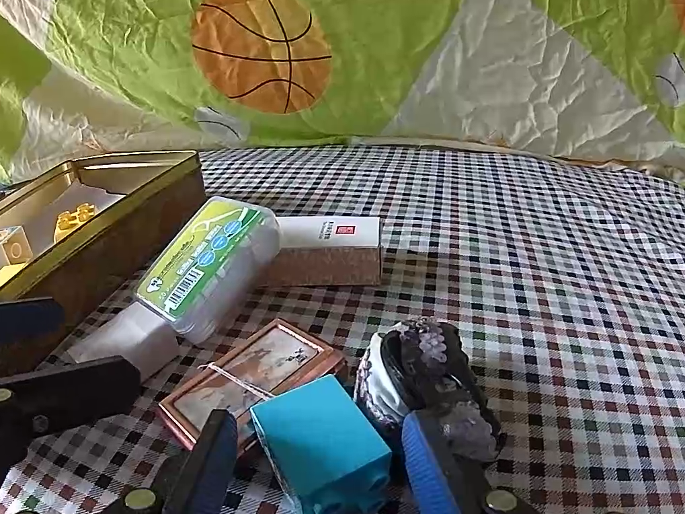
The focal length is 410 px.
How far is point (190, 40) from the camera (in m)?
0.369
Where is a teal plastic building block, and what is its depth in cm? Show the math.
Pixel: (329, 458)
Opposite edges: (278, 477), (375, 429)
Span in the image = √((375 − 278)² + (477 − 429)²) = 108 px
Physical span ≈ 3.2 cm
Depth = focal length × physical span ÷ span in the image = 410 × 3.2 ÷ 108 = 12.1 cm
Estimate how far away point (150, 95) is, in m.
0.428
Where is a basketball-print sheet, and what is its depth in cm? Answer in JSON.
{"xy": [579, 5], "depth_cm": 27.3}
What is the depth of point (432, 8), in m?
0.318
